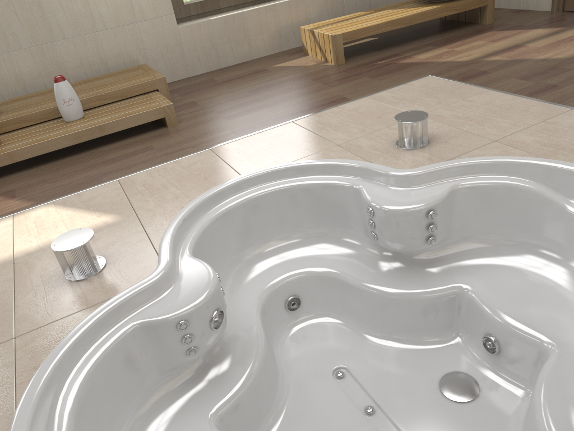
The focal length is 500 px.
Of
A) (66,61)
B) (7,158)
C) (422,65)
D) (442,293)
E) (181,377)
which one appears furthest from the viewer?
(66,61)

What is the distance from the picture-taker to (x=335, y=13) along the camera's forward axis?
455 cm

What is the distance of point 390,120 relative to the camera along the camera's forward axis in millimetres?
2595

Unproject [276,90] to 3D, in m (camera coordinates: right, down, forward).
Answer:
(-0.08, -0.86, 3.41)

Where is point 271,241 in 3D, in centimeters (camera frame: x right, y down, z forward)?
(-7, 12, 236)

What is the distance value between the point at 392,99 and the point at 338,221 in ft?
3.17

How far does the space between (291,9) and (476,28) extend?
5.09ft

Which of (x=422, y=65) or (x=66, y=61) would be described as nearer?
(x=422, y=65)

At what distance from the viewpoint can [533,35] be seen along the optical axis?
356 centimetres

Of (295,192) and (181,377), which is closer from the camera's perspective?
(181,377)

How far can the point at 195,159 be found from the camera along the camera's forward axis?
2572mm

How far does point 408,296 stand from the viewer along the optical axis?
202cm

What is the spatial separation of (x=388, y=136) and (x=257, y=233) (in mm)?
792

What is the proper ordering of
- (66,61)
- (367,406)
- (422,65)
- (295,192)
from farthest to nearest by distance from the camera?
(66,61) > (422,65) > (295,192) > (367,406)

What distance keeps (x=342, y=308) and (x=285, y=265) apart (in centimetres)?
33

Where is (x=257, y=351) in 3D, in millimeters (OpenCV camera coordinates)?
(-111, 511, 1877)

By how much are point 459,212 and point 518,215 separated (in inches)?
8.9

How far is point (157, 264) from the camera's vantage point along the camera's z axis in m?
1.77

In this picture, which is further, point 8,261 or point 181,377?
point 8,261

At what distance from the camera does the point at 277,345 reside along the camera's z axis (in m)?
2.20

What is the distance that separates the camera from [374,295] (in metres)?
2.09

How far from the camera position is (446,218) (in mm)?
2016

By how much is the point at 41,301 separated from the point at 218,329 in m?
0.61
